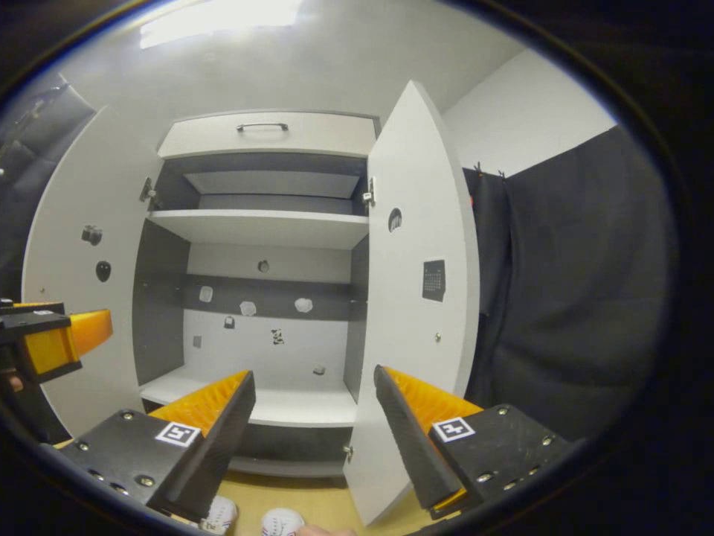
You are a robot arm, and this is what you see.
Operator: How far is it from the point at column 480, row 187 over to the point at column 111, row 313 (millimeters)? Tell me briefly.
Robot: Looks like 1445 mm.
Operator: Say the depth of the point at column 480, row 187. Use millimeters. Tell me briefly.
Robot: The camera is 1051 mm from the point at column 480, row 187.
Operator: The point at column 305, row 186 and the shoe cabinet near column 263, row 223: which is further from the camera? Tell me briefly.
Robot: The point at column 305, row 186.
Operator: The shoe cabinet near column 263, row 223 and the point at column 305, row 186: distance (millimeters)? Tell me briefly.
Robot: That's roughly 224 mm.
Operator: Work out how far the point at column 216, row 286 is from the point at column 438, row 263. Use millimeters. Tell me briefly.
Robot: It comes to 592 mm.
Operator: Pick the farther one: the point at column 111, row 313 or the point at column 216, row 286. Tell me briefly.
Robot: Looks like the point at column 216, row 286.
